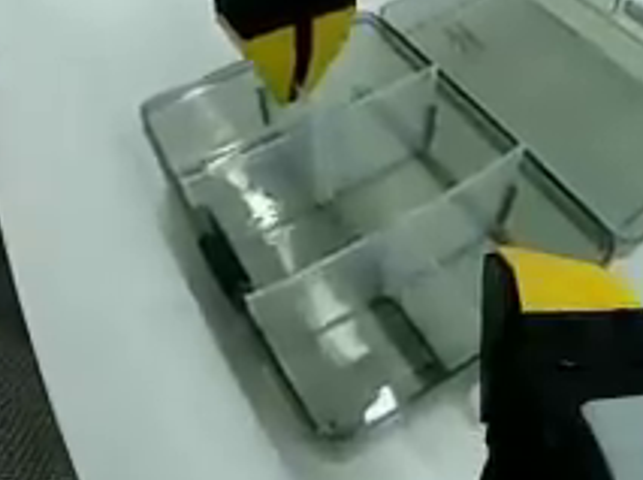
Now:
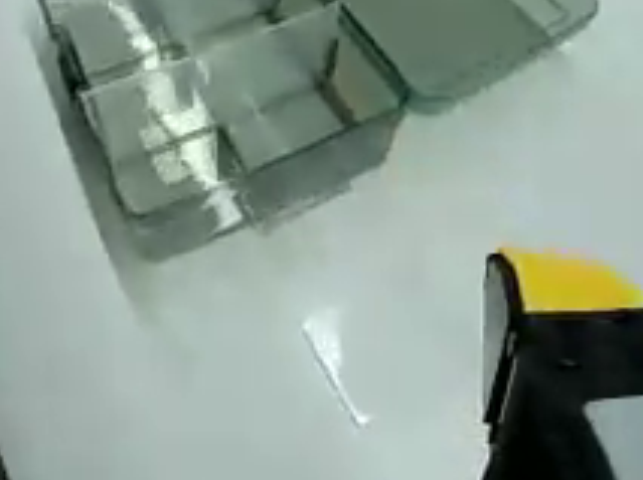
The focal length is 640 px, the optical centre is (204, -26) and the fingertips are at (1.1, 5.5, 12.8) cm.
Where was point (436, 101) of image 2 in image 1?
[630, 240]
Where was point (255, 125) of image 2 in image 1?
[436, 288]
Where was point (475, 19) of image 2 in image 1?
out of view
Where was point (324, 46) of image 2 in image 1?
[500, 195]
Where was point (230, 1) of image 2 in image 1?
[379, 150]
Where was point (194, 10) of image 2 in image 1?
[338, 165]
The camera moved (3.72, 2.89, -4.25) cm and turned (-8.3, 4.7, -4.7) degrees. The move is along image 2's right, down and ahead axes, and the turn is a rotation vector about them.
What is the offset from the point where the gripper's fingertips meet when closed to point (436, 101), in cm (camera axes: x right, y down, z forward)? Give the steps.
Same point in image 1: (630, 240)
Lens distortion: too large to triangulate
Depth: about 23.7 cm
Right of the camera: about 9.1 cm
Down from the camera: about 5.0 cm
Offset = (right, down, depth) - fingertips = (9.1, 5.0, 23.7) - (1.1, 5.5, 12.8) = (8.0, -0.5, 10.9) cm
Between the fingers? no
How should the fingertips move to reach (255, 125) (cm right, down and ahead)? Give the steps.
Same point in image 1: (436, 288)
Lens distortion: too large to triangulate
Depth: about 28.0 cm
Right of the camera: about 2.2 cm
Down from the camera: about 6.8 cm
Offset = (right, down, depth) - fingertips = (2.2, 6.8, 28.0) - (1.1, 5.5, 12.8) = (1.1, 1.3, 15.2) cm
Between the fingers? no
